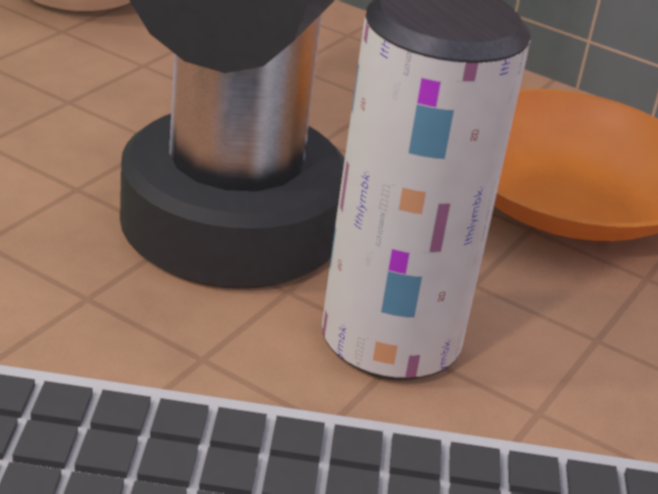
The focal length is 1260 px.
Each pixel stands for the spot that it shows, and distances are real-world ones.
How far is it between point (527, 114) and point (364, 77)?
220mm

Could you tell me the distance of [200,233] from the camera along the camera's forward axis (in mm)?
473

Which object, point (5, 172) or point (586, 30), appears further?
point (586, 30)

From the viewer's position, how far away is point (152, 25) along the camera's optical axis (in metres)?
0.44

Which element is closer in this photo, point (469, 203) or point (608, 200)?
point (469, 203)

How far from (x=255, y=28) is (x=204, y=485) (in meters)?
0.15

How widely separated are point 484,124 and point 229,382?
12.9 centimetres

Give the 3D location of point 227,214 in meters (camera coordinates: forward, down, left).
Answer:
(0.471, -0.012, 0.038)

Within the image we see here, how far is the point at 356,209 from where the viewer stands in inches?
16.67

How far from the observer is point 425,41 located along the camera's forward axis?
38.2 centimetres

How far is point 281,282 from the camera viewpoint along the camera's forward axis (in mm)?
492

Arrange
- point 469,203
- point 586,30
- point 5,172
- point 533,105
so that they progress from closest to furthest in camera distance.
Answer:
point 469,203 → point 5,172 → point 533,105 → point 586,30

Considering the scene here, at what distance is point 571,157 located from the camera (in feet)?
1.97

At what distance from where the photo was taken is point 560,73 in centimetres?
82.6

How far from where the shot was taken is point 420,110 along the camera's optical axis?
1.283ft

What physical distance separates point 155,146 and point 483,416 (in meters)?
0.17

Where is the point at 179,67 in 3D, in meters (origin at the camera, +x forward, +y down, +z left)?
(0.471, -0.067, 0.056)
